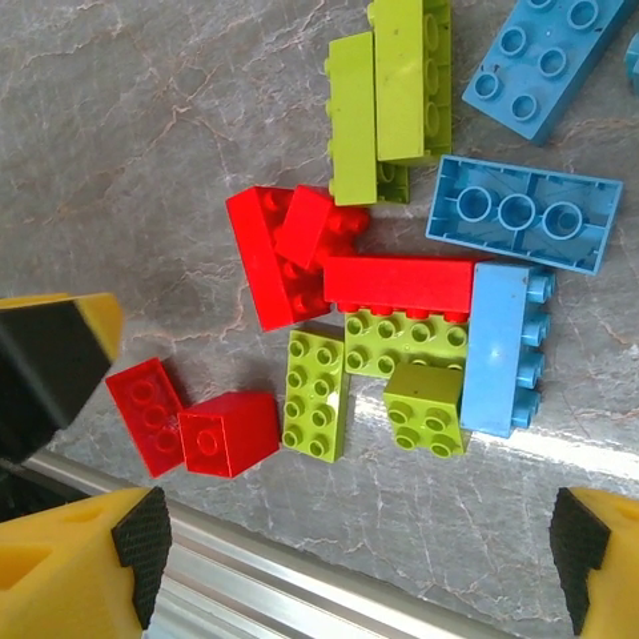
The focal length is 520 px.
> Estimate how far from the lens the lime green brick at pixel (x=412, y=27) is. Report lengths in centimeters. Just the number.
18.5
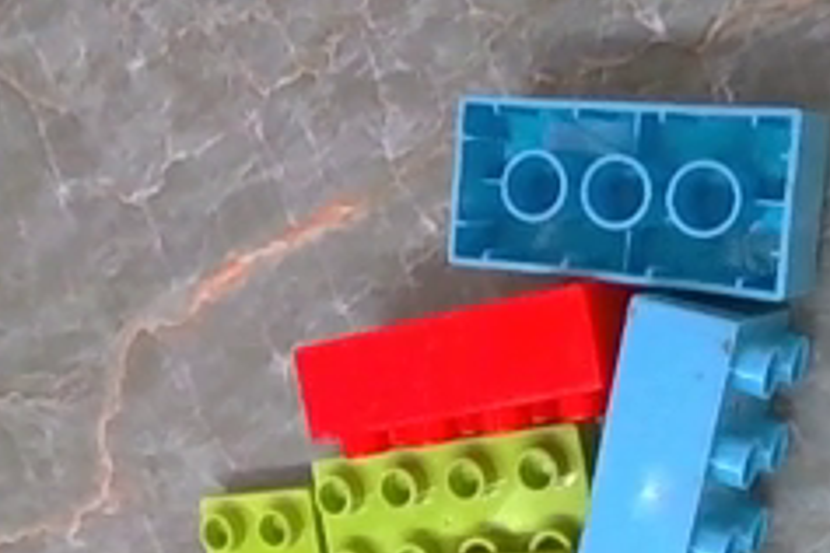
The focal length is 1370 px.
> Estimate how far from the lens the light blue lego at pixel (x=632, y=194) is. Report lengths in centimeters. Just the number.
24.5
